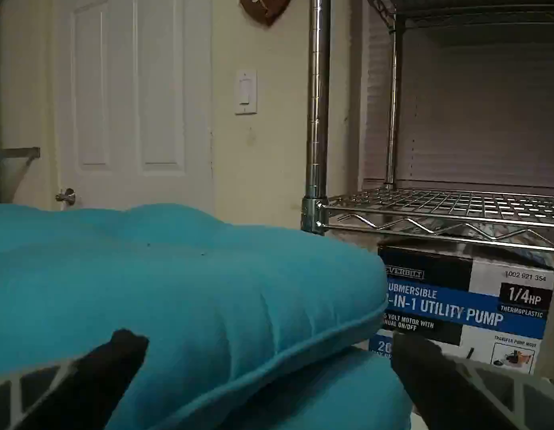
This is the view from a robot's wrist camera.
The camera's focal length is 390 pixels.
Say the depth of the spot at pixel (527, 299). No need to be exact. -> roughly 402 mm
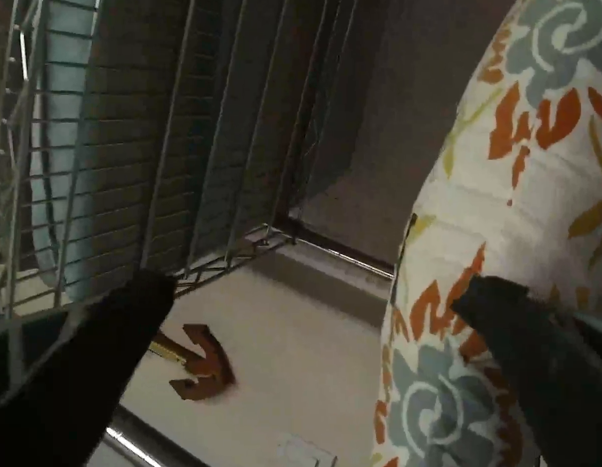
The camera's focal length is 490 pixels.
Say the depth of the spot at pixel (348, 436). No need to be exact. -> roughly 837 mm
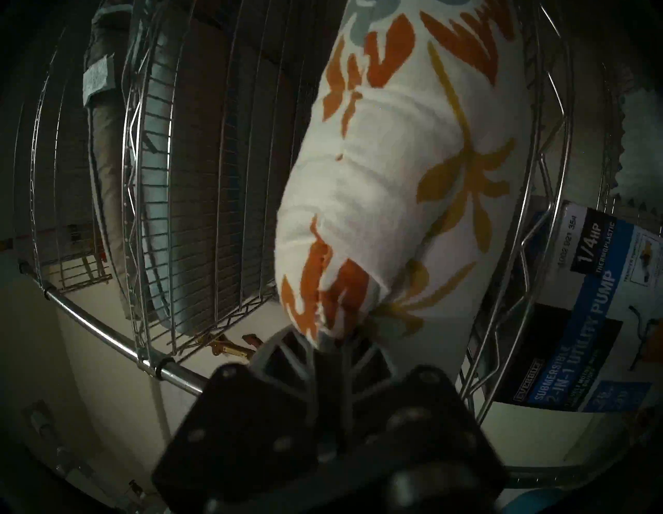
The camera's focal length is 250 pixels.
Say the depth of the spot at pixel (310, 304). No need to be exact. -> roughly 90 mm
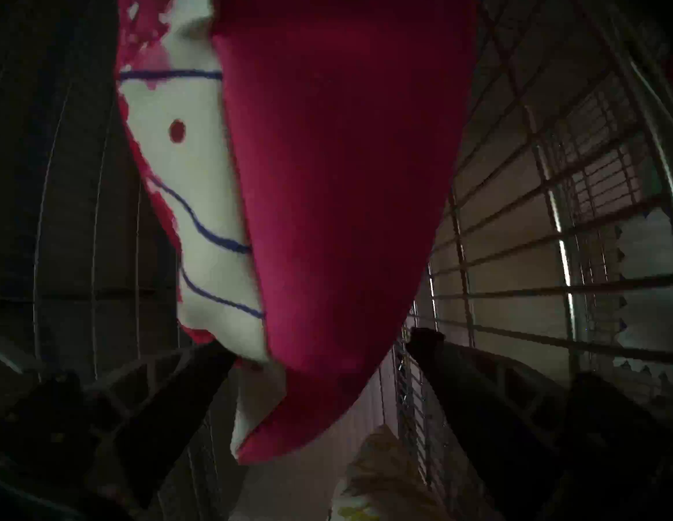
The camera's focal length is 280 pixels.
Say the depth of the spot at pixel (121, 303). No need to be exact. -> roughly 322 mm
